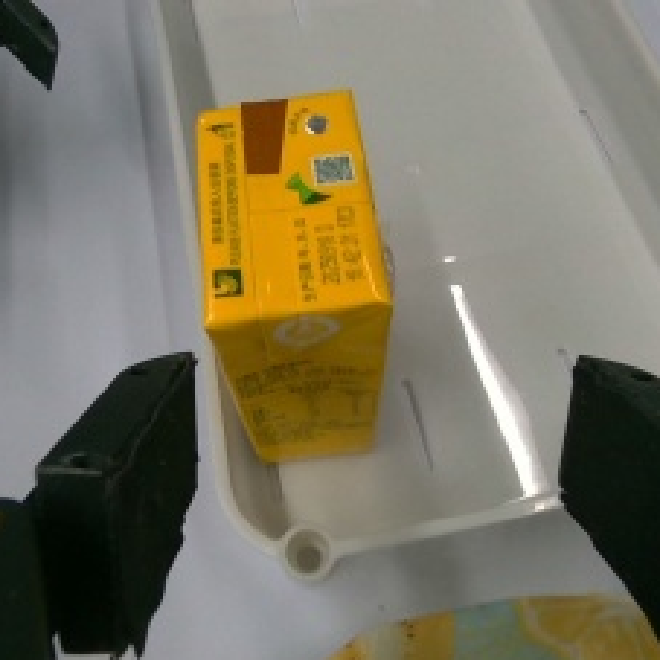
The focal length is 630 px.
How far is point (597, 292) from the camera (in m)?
0.263
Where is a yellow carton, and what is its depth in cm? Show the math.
Pixel: (292, 254)
Opposite edges: (209, 288), (382, 268)
Apparent size = √((382 − 209)² + (288 − 268)²) = 174 px
True size ≈ 3.7 cm
Distance = focal length × true size / apparent size = 630 × 3.7 / 174 = 13.4 cm
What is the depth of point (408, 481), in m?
0.227
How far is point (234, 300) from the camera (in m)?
0.132
